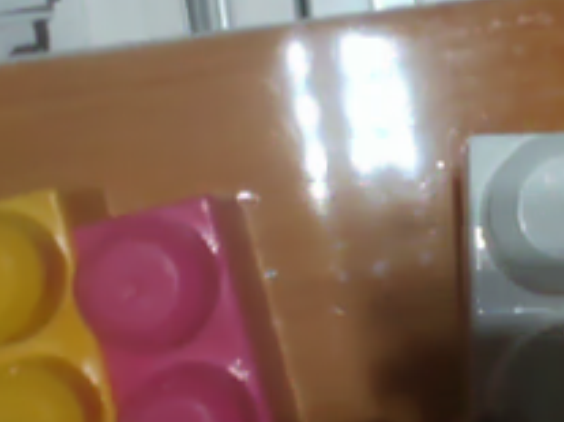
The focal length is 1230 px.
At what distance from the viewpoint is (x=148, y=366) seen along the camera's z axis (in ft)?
0.842

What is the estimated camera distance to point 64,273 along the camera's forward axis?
0.259 metres

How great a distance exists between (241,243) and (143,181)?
31mm

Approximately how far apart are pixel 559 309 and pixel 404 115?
11.0 cm

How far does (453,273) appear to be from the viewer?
29.2cm

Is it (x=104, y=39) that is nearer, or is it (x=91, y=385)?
(x=91, y=385)

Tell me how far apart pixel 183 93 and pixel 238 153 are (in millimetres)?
20

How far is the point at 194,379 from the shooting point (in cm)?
24.8

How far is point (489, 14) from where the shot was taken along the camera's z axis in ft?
0.957

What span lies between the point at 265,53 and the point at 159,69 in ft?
0.085

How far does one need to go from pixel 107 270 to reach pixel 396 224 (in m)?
0.081

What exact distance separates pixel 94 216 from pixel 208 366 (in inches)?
1.97

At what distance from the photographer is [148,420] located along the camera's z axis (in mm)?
242

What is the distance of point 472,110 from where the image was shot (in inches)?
11.49

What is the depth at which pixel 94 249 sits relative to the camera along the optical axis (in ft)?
0.805

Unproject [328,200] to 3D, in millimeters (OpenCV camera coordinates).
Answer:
(11, -3, 295)

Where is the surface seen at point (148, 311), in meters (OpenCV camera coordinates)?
(-0.026, 0.020, 0.242)

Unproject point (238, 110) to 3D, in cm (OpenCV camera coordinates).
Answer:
(-1.0, -2.4, 29.7)

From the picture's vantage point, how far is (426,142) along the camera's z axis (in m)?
0.293
